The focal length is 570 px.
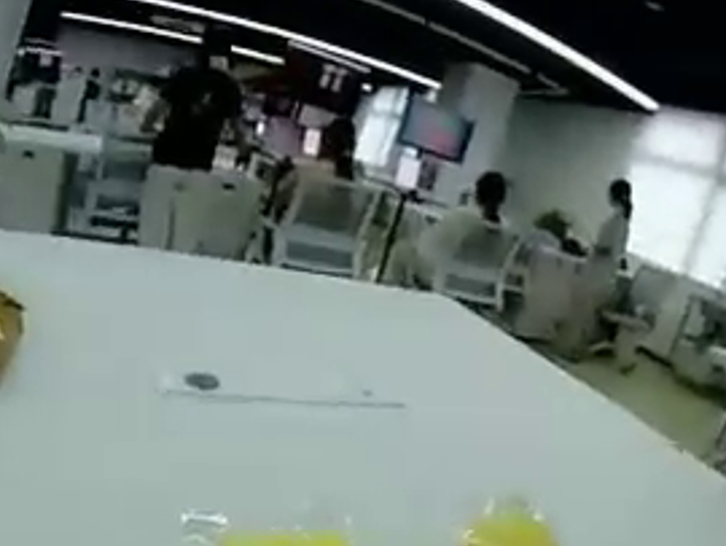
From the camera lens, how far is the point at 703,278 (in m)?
4.641

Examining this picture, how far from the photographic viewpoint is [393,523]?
0.446 meters

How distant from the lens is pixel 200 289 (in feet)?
3.159

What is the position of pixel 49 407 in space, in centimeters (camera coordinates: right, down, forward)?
(-30.6, 11.3, 47.7)

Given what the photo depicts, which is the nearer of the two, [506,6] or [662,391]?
[662,391]

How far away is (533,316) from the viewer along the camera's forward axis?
4342 mm

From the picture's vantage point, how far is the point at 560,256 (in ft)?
13.951

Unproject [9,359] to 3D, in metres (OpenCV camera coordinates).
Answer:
(-0.389, 0.074, 0.528)

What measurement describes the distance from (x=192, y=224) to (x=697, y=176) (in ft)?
15.190

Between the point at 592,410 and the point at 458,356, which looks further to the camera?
the point at 458,356

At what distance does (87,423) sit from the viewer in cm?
47.2

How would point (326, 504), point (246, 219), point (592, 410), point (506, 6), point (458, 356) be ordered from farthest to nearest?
point (506, 6), point (246, 219), point (458, 356), point (592, 410), point (326, 504)

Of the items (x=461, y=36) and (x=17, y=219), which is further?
(x=461, y=36)

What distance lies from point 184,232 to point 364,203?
3.267 feet

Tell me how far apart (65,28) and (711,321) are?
7073mm

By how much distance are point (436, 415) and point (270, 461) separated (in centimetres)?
26.6

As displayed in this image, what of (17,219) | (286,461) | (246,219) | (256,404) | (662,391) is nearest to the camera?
(286,461)

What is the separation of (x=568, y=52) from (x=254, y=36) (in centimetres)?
334.2

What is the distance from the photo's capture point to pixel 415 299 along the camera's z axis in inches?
52.03

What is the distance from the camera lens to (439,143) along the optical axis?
157.83 inches

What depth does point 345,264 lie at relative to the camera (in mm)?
3143

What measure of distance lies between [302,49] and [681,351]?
398.5 cm

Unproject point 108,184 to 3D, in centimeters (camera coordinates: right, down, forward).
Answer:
(-144.3, -53.0, 297.2)
